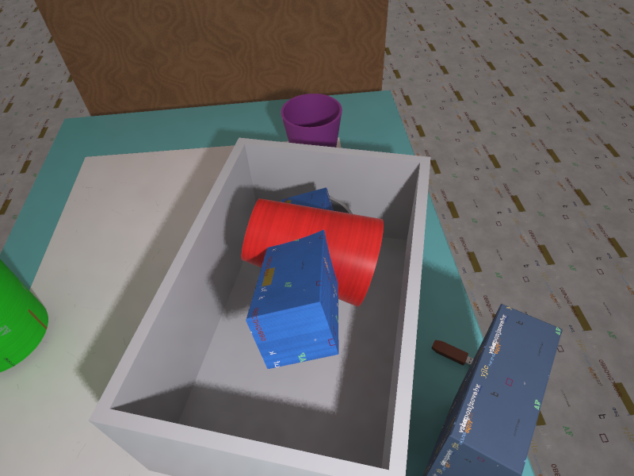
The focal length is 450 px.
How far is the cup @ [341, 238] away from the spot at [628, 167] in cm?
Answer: 193.6
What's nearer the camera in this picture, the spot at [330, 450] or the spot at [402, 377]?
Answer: spot at [402, 377]
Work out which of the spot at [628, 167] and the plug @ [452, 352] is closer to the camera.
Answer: plug @ [452, 352]
